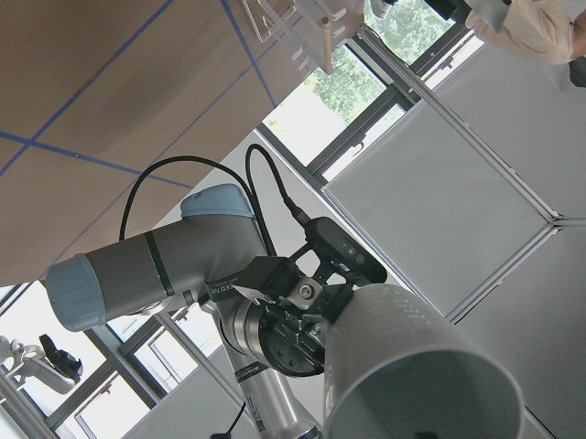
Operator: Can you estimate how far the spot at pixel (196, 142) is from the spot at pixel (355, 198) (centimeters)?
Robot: Close to 171.8 centimeters.
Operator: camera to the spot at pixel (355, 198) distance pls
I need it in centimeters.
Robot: The camera is 276.5 centimeters from the spot at pixel (355, 198).
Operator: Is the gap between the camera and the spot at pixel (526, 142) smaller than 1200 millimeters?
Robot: no
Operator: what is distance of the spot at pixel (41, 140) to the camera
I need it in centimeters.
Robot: Looks like 70.6 centimeters.
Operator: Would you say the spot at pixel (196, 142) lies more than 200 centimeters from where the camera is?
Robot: no
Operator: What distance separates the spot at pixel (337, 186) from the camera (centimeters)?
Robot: Maybe 278.9 centimeters.
